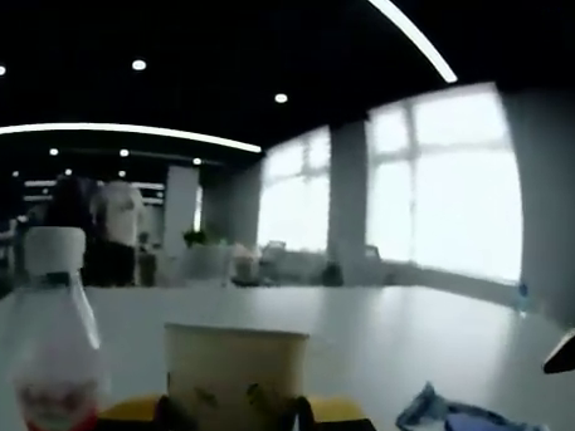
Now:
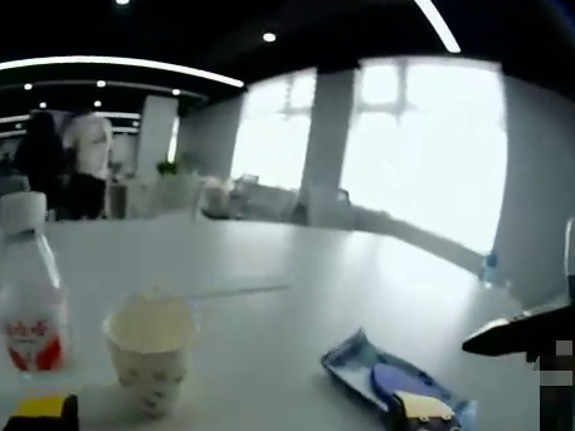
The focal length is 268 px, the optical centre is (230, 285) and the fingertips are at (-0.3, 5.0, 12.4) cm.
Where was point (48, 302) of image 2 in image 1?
[83, 367]
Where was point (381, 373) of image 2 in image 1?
[455, 423]
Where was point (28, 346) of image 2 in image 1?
[54, 421]
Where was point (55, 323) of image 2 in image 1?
[92, 396]
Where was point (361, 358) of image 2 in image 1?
[432, 412]
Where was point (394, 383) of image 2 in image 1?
out of view
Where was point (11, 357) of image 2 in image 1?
out of view
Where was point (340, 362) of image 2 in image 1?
[415, 420]
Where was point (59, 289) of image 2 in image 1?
[98, 352]
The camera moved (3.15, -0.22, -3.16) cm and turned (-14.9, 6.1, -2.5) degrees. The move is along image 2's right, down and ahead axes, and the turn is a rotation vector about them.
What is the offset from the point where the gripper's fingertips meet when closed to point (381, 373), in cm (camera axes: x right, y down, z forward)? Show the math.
In image 1: (455, 423)
Lens distortion: too large to triangulate
Estimated depth ≈ 27.1 cm
Right of the camera ≈ 18.1 cm
Down from the camera ≈ 10.6 cm
From the fingertips = (right, down, depth) - fingertips = (18.1, 10.6, 27.1) - (-0.3, 5.0, 12.4) = (18.4, 5.6, 14.7) cm
Between the fingers? no
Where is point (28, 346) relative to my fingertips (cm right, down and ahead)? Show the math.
In image 1: (54, 421)
Lens distortion: too large to triangulate
Estimated depth ≈ 13.0 cm
Right of the camera ≈ -12.8 cm
Down from the camera ≈ 3.8 cm
From the fingertips = (right, down, depth) - fingertips = (-12.8, 3.8, 13.0) - (-0.3, 5.0, 12.4) = (-12.5, -1.2, 0.6) cm
Between the fingers? no
